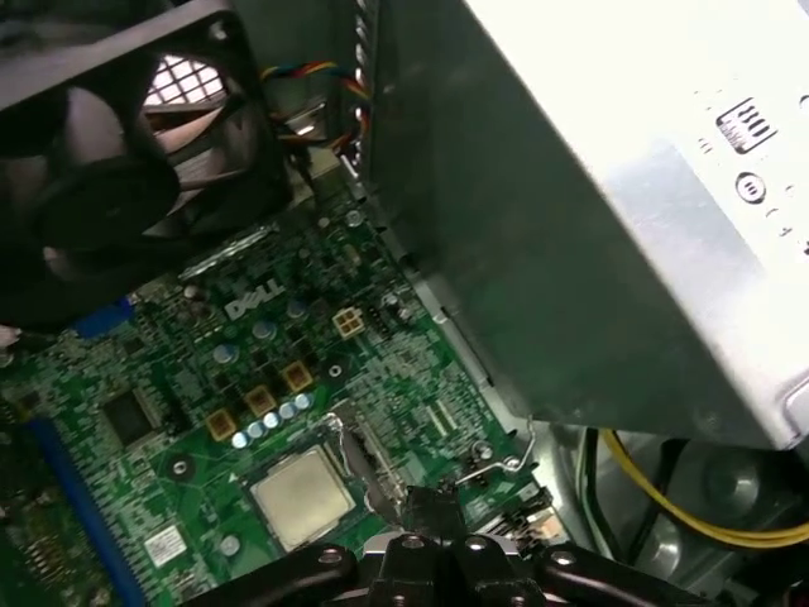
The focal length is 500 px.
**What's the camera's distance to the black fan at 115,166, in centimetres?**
11.5

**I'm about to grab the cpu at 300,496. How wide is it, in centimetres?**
3.4

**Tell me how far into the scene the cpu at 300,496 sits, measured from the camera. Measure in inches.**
8.0

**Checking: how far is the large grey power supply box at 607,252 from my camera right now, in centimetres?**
10.0

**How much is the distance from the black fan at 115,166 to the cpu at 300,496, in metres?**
0.144

